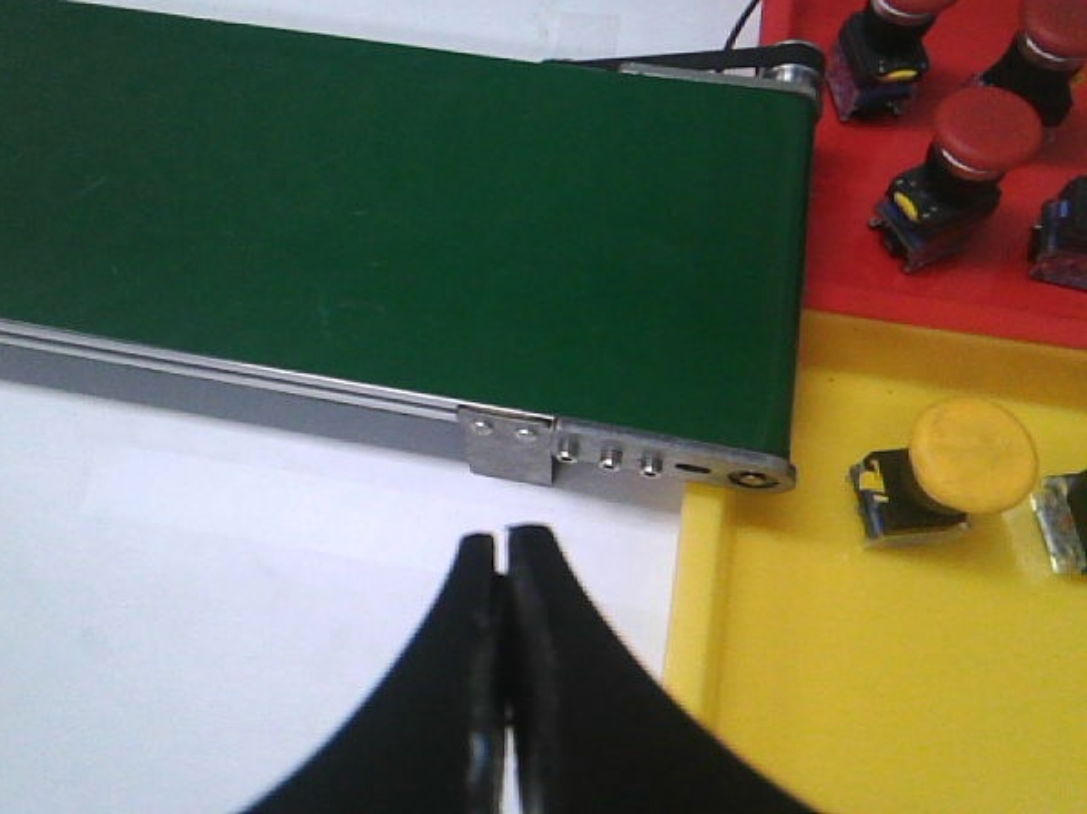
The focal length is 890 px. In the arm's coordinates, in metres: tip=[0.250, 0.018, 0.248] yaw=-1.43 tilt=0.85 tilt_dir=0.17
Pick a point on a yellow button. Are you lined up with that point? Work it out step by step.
Yellow button: at (971, 454)
Where the gripper would land if it went straight down: (540, 753)
Offset right in the image ≈ 0.137 m
Offset up in the image ≈ 0.078 m
Image right, in the arm's axes = (cos(yaw), sin(yaw)) = (cos(-1.43), sin(-1.43)) = (0.140, -0.990)
Image up, in the arm's axes = (-sin(yaw), cos(yaw)) = (0.990, 0.140)
Move = offset right × image right + offset up × image up = 0.137 × (0.140, -0.990) + 0.078 × (0.990, 0.140) = (0.096, -0.125) m
Goal = tip + move = (0.250, 0.018) + (0.096, -0.125) = (0.346, -0.107) m
Length of the move = √(0.096² + (-0.125)²) = 0.158 m
Lined up (within 0.02 m)? 0.158 ≥ 0.02, so no
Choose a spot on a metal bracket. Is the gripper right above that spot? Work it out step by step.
Metal bracket: at (507, 441)
Where the gripper would land if it went straight down: (540, 753)
Offset right in the image ≈ -0.008 m
Offset up in the image ≈ 0.098 m
Image right, in the arm's axes = (cos(yaw), sin(yaw)) = (cos(-1.43), sin(-1.43)) = (0.140, -0.990)
Image up, in the arm's axes = (-sin(yaw), cos(yaw)) = (0.990, 0.140)
Move = offset right × image right + offset up × image up = -0.008 × (0.140, -0.990) + 0.098 × (0.990, 0.140) = (0.096, 0.022) m
Goal = tip + move = (0.250, 0.018) + (0.096, 0.022) = (0.346, 0.040) m
Length of the move = √(0.096² + 0.022²) = 0.098 m
Lined up (within 0.02 m)? 0.098 ≥ 0.02, so no
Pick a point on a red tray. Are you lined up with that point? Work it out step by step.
Red tray: at (980, 294)
Where the gripper would land if it went straight down: (540, 753)
Offset right in the image ≈ 0.193 m
Offset up in the image ≈ 0.177 m
Image right, in the arm's axes = (cos(yaw), sin(yaw)) = (cos(-1.43), sin(-1.43)) = (0.140, -0.990)
Image up, in the arm's axes = (-sin(yaw), cos(yaw)) = (0.990, 0.140)
Move = offset right × image right + offset up × image up = 0.193 × (0.140, -0.990) + 0.177 × (0.990, 0.140) = (0.202, -0.166) m
Goal = tip + move = (0.250, 0.018) + (0.202, -0.166) = (0.452, -0.148) m
Length of the move = √(0.202² + (-0.166)²) = 0.261 m
Lined up (within 0.02 m)? 0.261 ≥ 0.02, so no
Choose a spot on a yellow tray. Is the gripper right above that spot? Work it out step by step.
Yellow tray: at (902, 678)
Where the gripper would land if it went straight down: (540, 753)
Offset right in the image ≈ 0.131 m
Offset up in the image ≈ 0.024 m
Image right, in the arm's axes = (cos(yaw), sin(yaw)) = (cos(-1.43), sin(-1.43)) = (0.140, -0.990)
Image up, in the arm's axes = (-sin(yaw), cos(yaw)) = (0.990, 0.140)
Move = offset right × image right + offset up × image up = 0.131 × (0.140, -0.990) + 0.024 × (0.990, 0.140) = (0.042, -0.126) m
Goal = tip + move = (0.250, 0.018) + (0.042, -0.126) = (0.292, -0.108) m
Length of the move = √(0.042² + (-0.126)²) = 0.133 m
Lined up (within 0.02 m)? 0.133 ≥ 0.02, so no
